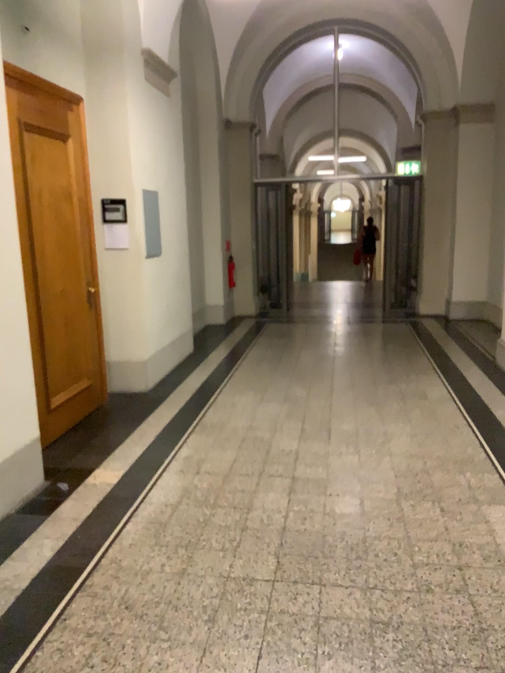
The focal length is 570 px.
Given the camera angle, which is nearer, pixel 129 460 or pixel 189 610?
pixel 189 610

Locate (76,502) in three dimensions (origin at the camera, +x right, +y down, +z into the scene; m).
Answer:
(-0.97, 0.96, 3.14)

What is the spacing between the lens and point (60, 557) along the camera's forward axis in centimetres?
261

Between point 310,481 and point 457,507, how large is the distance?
0.82m

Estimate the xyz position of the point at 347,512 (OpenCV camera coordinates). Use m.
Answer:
(0.50, 0.96, 2.94)

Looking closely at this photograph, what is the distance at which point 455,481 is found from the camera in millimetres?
3260

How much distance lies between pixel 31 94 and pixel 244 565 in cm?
313

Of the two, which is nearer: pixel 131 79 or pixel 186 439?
pixel 186 439

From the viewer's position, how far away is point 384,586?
7.73ft

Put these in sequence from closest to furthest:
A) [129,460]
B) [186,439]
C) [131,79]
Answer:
[129,460]
[186,439]
[131,79]

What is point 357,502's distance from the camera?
3.05m

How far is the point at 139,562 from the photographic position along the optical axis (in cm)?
257

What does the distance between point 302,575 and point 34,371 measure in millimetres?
1881

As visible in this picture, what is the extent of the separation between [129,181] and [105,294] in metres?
1.01

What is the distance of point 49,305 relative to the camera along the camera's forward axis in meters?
3.96

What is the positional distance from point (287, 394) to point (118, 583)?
9.05ft

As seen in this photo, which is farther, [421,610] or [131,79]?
[131,79]

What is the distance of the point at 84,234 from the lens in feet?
15.1

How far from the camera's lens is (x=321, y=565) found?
251cm

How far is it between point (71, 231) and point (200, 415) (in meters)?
1.73

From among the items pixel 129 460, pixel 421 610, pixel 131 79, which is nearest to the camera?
pixel 421 610

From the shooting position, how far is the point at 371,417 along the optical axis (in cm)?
434

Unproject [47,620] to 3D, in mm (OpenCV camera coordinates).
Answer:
(-790, 1129, 2188)
